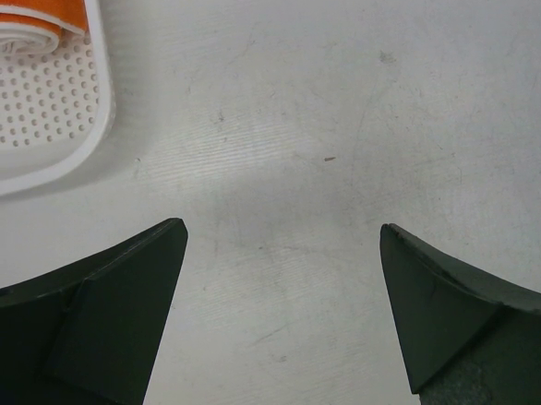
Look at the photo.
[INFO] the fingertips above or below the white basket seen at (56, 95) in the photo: below
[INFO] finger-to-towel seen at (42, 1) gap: 0.298 m
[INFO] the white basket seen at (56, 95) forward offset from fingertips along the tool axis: 0.213 m
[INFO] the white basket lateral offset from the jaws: 0.234 m to the left
